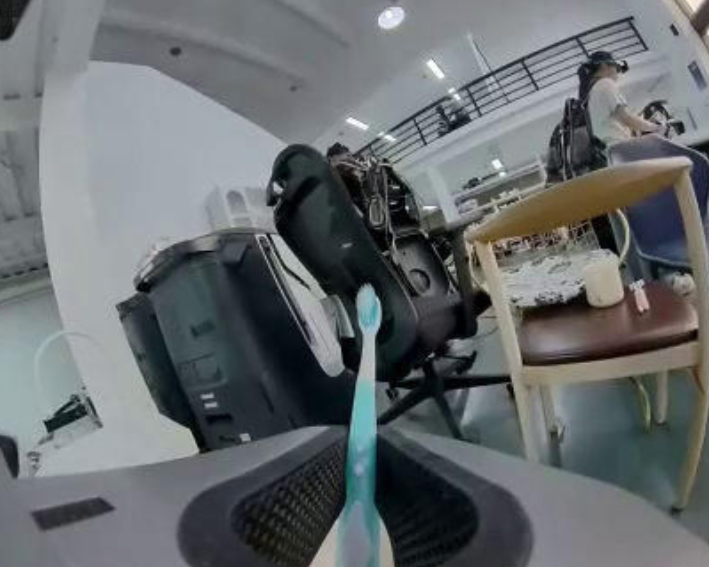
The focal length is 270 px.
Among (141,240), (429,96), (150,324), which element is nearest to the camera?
(150,324)

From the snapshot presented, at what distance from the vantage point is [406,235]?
58.29 inches

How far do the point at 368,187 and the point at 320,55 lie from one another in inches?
214.62

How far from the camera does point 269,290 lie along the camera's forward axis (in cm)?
111.7

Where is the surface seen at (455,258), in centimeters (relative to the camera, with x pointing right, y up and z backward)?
(32.4, 8.2, -83.1)

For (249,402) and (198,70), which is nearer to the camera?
(249,402)

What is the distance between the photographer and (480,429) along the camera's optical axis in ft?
2.852

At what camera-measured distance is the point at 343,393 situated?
50.00 inches

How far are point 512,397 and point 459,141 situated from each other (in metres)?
5.368

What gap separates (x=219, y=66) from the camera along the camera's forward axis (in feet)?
13.918

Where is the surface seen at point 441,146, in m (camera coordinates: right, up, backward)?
(1.763, 2.816, -5.068)

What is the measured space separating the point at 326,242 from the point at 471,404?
3.006 feet

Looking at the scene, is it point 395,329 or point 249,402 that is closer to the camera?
point 395,329

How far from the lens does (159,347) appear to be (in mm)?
1221

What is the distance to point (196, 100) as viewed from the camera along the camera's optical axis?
258.7 centimetres

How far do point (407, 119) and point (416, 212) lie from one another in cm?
519.9

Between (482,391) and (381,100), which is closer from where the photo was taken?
(482,391)

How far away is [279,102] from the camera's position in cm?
549.3

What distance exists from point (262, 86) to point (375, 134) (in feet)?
9.610

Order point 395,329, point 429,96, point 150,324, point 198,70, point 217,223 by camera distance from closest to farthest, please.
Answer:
point 395,329 → point 150,324 → point 217,223 → point 198,70 → point 429,96

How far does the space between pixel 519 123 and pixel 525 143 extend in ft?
1.597

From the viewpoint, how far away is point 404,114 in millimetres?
5896

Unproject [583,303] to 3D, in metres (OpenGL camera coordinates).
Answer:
(0.567, -0.043, -0.544)
